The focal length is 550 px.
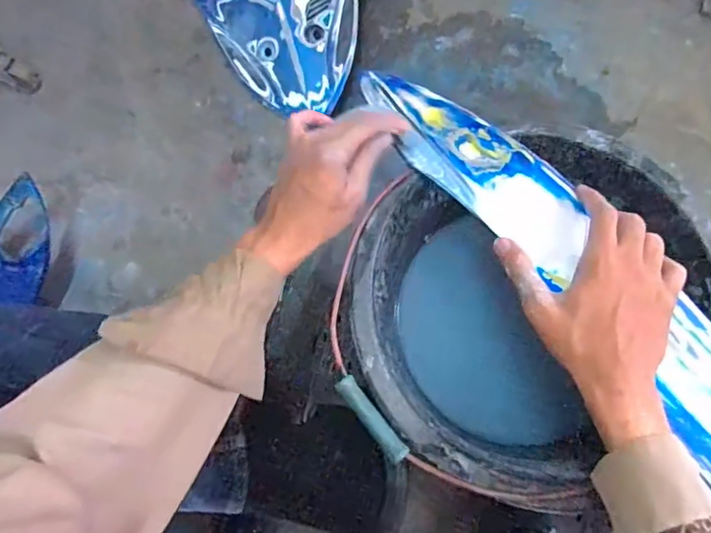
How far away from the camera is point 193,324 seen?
0.411 metres

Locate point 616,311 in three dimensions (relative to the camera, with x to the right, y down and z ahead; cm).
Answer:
(18.7, 3.1, 39.3)

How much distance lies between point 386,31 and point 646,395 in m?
0.666

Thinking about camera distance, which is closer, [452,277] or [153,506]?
[153,506]

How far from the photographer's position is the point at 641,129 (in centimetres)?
77.7

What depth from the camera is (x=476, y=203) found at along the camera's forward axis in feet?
1.516

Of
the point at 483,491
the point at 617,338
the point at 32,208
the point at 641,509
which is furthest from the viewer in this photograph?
the point at 32,208

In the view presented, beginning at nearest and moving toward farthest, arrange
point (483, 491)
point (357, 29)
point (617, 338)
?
point (617, 338) < point (483, 491) < point (357, 29)

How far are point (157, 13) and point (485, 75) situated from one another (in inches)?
22.20

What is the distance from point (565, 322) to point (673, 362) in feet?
0.330

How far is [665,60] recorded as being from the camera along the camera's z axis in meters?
0.778

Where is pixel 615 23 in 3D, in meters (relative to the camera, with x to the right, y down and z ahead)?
(0.410, -0.384, 0.813)

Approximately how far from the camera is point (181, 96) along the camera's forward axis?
32.36 inches

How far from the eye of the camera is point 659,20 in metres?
0.801

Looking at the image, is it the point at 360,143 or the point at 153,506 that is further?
the point at 360,143

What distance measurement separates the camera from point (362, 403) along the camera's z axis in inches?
17.82

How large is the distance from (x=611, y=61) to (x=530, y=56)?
125mm

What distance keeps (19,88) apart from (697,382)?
933 millimetres

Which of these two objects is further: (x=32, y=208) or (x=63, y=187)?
(x=63, y=187)

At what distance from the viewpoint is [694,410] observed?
419mm

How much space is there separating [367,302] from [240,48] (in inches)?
20.63

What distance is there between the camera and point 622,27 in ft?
2.655

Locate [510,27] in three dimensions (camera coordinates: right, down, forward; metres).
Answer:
(0.247, -0.382, 0.834)
